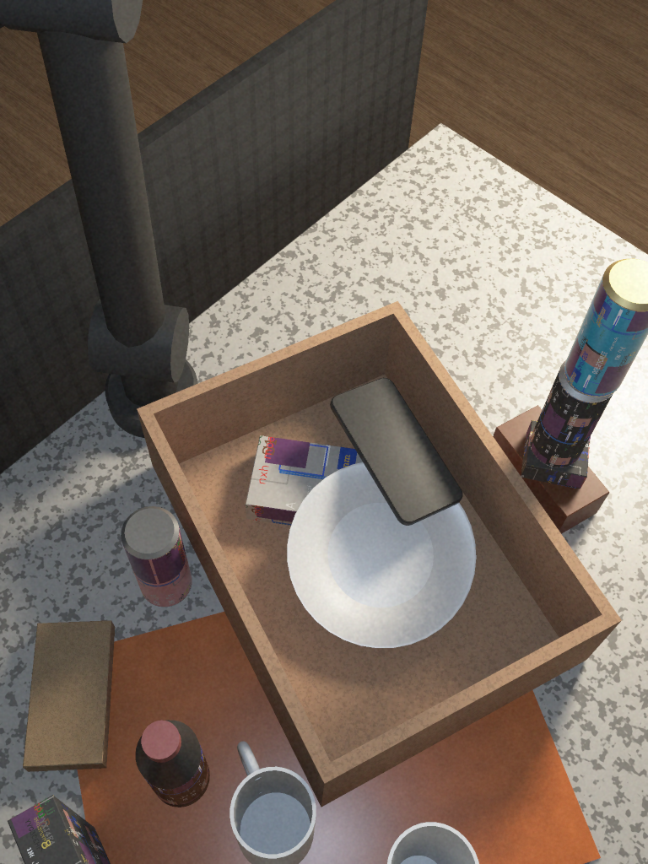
Seen from the camera, the can seen at [565, 423] lies at a depth of 90 cm.
The direct distance between the bottle seen at [173, 763] and the box seen at [70, 696] works out to 18 cm.
Checking the bottle seen at [173, 763] against pixel [616, 599], the farther from the camera turns out to be pixel [616, 599].
The scene depth at the box seen at [70, 696] is 90 cm.
Measured from the camera, pixel [361, 795] is 89 cm away.
In terms of distance to the camera, between pixel [89, 13] and pixel [38, 62] the larger belongs to pixel [38, 62].
